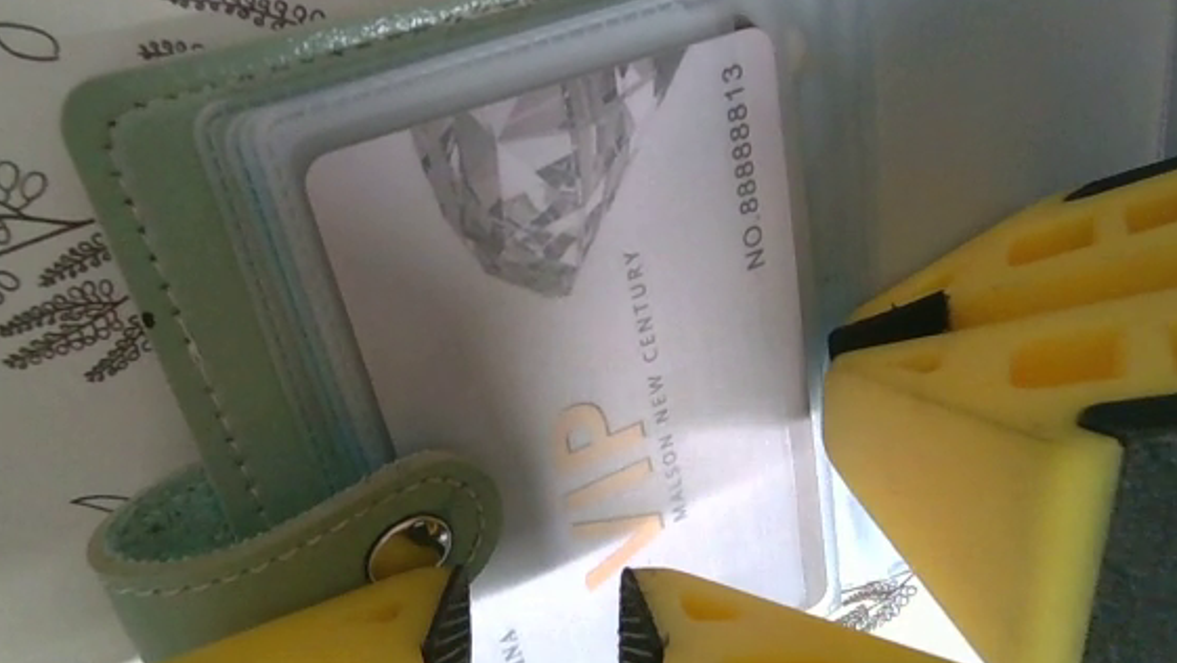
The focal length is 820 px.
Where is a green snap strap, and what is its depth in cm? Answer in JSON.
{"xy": [183, 582], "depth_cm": 7.9}
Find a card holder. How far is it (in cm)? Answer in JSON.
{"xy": [980, 32], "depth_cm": 10.8}
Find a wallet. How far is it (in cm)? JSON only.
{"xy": [945, 51], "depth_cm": 10.6}
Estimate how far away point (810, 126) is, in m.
0.100
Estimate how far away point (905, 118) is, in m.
0.106
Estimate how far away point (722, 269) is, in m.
0.099
